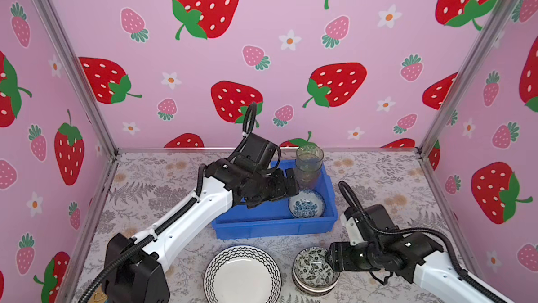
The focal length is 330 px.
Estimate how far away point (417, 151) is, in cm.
127.1
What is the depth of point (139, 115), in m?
1.15
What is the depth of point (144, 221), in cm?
104.8
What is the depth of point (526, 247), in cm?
81.2
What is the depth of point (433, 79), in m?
1.06
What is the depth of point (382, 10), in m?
0.90
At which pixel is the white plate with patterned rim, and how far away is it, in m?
(241, 282), 0.890 m
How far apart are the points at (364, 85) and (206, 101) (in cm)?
52.6
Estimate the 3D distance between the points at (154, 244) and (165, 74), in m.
0.71
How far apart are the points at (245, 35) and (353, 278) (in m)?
0.76
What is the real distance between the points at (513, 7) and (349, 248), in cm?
76.5
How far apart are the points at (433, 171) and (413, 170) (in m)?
0.12
